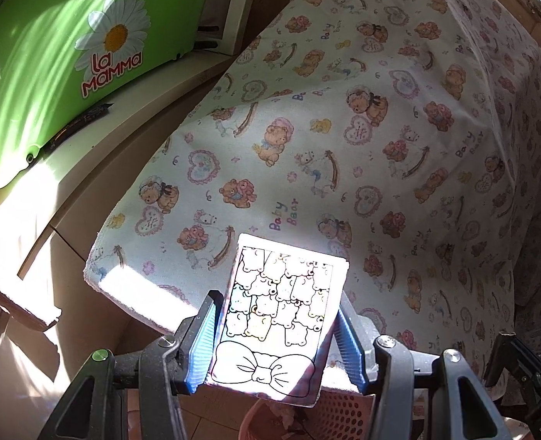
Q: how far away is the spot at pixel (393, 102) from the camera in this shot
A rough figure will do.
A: It's 17 centimeters away.
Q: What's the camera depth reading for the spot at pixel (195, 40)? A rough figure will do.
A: The spot at pixel (195, 40) sits about 34 centimeters away.
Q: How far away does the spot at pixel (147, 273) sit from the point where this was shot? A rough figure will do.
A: Roughly 16 centimeters.
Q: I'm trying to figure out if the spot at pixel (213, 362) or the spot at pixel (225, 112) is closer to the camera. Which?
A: The spot at pixel (213, 362), I think.
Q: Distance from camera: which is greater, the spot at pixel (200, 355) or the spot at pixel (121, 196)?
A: Probably the spot at pixel (121, 196).
